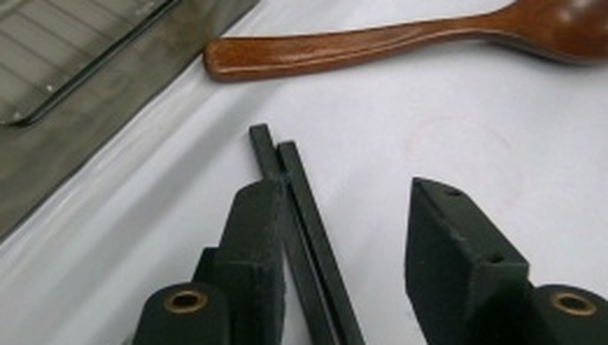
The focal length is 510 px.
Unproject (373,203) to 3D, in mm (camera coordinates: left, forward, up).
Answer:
(-22, 161, -10)

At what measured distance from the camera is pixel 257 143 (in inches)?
6.56

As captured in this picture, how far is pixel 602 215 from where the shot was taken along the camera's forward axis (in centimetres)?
16.5

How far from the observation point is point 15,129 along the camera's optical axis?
126mm

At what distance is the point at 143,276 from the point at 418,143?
0.099 m

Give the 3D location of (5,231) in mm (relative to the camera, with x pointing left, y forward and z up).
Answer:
(85, 142, -17)

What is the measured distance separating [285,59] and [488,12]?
7.9 centimetres

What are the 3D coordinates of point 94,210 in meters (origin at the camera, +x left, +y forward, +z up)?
(0.063, 0.152, -0.012)

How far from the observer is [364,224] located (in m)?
0.157

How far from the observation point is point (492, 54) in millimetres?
199

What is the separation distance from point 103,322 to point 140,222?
0.031 meters

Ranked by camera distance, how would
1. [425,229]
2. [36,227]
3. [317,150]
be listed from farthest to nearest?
[317,150], [36,227], [425,229]

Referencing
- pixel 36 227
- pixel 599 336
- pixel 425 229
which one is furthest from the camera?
pixel 36 227

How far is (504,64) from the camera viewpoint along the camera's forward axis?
7.75 inches

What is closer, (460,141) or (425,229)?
(425,229)

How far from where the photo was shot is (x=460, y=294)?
0.240 ft

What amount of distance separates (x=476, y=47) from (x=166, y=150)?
0.410ft

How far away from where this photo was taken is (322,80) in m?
0.186

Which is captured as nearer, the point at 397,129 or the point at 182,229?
the point at 182,229

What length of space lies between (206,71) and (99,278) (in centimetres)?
7.9

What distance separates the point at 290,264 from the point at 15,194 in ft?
0.258

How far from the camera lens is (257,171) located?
16.5cm

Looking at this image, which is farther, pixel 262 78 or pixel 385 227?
pixel 262 78
